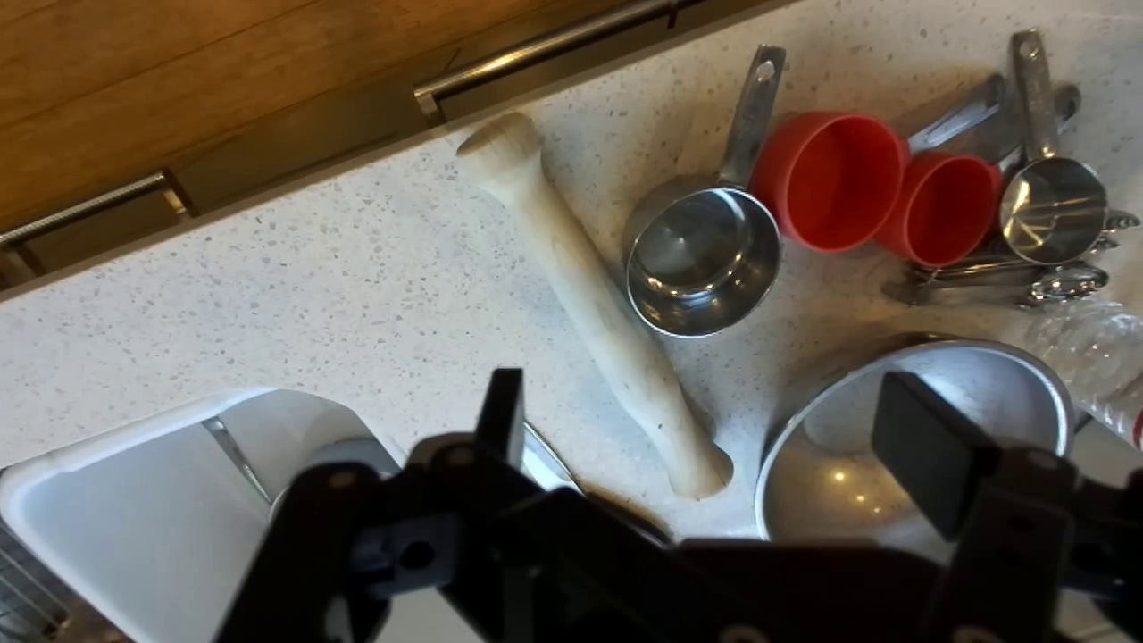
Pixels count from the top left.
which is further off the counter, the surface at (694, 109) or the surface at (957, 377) the surface at (957, 377)
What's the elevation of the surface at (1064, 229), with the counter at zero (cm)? about 3.8 cm
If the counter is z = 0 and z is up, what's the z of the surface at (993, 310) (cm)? about 0.0 cm
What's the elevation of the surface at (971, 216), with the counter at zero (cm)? about 2.8 cm
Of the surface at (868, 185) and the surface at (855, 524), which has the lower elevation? the surface at (868, 185)
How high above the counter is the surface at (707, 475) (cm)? about 4.1 cm
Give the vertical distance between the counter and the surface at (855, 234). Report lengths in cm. about 3.8 cm
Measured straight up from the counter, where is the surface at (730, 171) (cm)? about 4.2 cm
